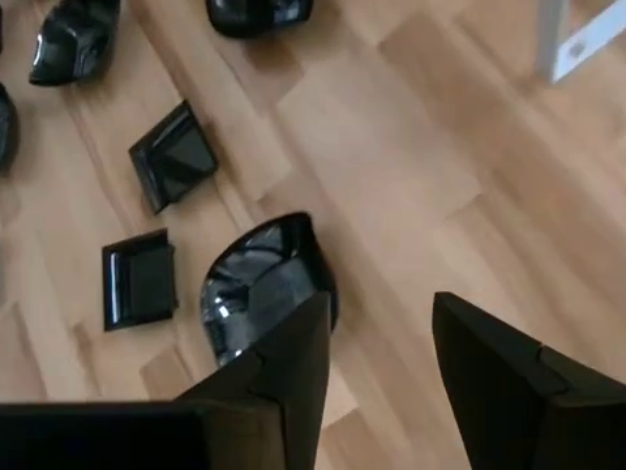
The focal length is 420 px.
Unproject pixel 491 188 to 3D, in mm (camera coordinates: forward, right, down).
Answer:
(228, 99, -26)

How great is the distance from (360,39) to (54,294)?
312 mm

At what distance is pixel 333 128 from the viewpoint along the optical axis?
0.276 meters

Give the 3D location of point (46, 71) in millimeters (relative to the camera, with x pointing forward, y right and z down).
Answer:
(375, -226, -139)

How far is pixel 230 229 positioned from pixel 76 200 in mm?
160

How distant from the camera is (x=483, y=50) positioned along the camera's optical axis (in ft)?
0.788

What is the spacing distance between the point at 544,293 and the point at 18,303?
1.336ft

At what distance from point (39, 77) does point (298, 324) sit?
0.401 m

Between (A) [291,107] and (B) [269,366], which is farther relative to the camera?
(A) [291,107]

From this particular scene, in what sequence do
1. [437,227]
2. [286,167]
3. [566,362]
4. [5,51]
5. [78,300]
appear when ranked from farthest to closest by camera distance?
[5,51] → [78,300] → [286,167] → [437,227] → [566,362]

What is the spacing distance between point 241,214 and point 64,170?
19.2cm

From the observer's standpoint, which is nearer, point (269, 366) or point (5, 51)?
point (269, 366)

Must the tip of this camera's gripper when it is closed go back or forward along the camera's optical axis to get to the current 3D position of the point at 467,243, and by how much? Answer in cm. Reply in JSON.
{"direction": "forward", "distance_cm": 12.2}

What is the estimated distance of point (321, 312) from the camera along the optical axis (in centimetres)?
9.1

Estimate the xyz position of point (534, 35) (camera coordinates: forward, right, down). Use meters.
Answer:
(0.229, 0.125, -0.113)

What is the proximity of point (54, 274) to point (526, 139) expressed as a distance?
37.0 centimetres

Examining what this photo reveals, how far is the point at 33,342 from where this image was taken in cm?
36.2

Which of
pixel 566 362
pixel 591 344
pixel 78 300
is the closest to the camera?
pixel 566 362

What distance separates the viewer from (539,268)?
0.212 m

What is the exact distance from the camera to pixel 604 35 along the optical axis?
0.212 meters

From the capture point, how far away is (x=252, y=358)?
0.233 feet

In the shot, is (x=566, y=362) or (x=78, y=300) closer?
(x=566, y=362)

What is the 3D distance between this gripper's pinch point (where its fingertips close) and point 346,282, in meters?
0.149

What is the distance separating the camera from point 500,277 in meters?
0.220

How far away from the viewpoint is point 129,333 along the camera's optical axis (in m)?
0.321

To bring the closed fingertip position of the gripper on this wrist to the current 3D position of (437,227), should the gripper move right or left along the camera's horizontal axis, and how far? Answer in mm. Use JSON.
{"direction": "right", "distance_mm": 52}

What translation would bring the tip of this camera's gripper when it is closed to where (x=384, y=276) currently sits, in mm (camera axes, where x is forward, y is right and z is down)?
(140, 23, 6)
